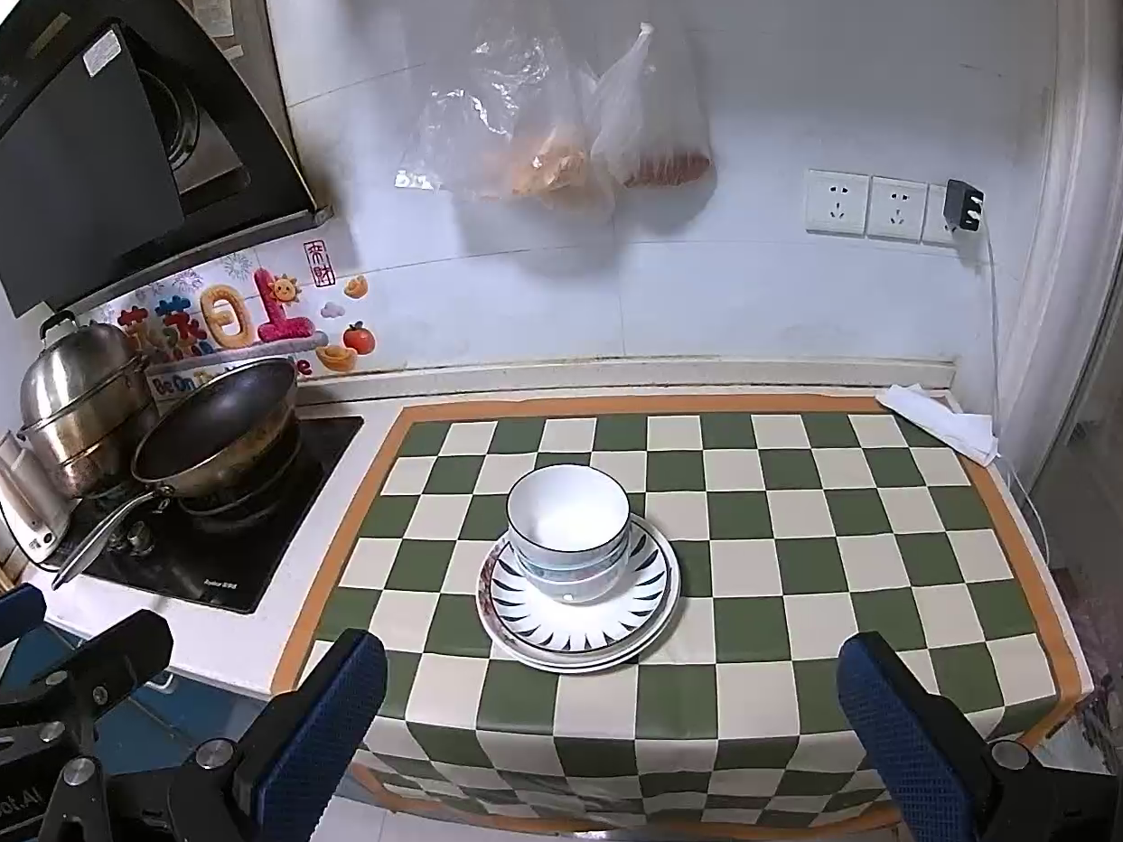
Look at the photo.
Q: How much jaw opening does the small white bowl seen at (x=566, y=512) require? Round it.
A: 11 centimeters
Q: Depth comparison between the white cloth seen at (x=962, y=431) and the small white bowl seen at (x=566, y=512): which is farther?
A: The white cloth
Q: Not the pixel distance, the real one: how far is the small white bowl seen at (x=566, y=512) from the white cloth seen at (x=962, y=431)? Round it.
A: 57 centimeters
